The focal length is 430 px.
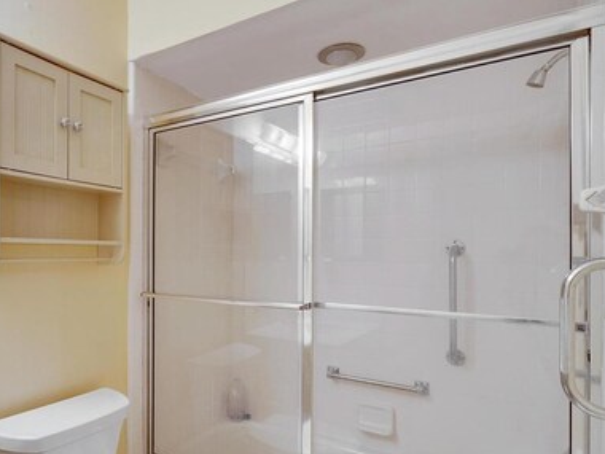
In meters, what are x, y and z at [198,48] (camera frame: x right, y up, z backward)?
(-0.44, 0.73, -1.78)

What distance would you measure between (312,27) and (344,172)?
0.67 meters

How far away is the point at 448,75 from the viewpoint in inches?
61.2

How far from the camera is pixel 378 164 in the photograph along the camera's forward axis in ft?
6.97

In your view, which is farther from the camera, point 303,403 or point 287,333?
point 287,333

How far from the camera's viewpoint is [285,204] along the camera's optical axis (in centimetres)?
205

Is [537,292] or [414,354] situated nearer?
[537,292]

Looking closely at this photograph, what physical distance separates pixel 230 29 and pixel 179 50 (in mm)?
265

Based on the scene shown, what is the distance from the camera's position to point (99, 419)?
1.30 m

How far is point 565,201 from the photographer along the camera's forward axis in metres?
1.51

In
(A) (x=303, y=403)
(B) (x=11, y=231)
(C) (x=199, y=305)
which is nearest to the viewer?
(B) (x=11, y=231)

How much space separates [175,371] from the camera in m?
1.90

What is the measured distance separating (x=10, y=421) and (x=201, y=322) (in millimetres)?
915

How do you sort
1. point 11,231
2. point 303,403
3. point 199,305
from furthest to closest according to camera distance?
1. point 199,305
2. point 303,403
3. point 11,231

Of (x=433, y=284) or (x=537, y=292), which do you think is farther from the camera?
(x=433, y=284)

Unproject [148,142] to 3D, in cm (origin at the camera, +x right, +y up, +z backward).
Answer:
(-71, 38, -189)

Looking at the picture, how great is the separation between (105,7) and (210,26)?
0.50 metres

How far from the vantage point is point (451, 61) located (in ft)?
4.71

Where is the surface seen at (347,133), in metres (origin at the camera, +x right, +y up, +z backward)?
(0.19, 0.43, -2.10)

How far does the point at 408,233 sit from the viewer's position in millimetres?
2085

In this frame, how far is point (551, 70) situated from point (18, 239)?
1.67 metres

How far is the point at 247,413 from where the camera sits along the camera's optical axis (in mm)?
2042

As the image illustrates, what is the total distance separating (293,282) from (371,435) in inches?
32.4
